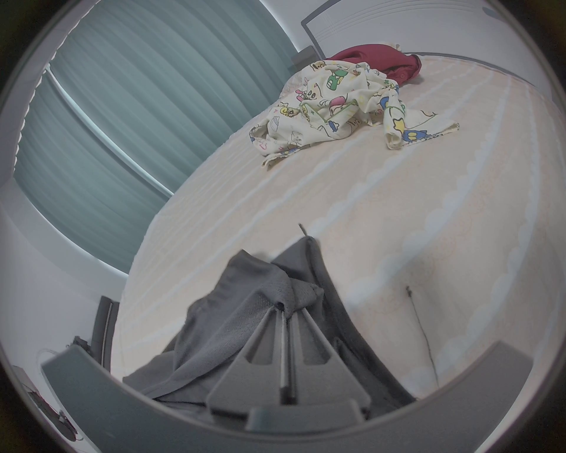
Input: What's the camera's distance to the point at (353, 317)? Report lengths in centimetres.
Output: 9.5 cm
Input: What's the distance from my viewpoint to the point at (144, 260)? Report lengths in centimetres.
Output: 55.0 cm
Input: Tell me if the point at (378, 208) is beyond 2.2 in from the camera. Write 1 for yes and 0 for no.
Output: 1
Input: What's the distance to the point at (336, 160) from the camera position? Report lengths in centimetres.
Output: 19.7 cm
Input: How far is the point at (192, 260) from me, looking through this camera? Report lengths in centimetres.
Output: 27.0 cm
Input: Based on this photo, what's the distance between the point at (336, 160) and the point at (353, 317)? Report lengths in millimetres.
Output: 188 mm
